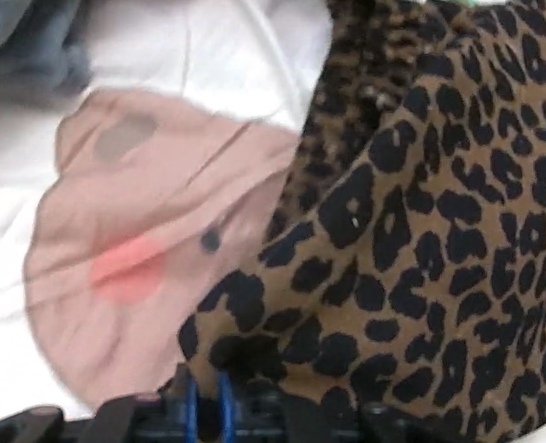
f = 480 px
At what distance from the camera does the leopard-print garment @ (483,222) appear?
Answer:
Approximately 18.0 cm.
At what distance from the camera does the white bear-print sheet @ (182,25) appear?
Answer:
Approximately 22.0 cm.
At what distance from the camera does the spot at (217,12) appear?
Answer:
Approximately 22.7 cm.
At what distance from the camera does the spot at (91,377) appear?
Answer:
Approximately 17.4 cm.
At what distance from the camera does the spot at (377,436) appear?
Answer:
Approximately 8.2 cm.
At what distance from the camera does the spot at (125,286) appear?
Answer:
Approximately 18.6 cm.
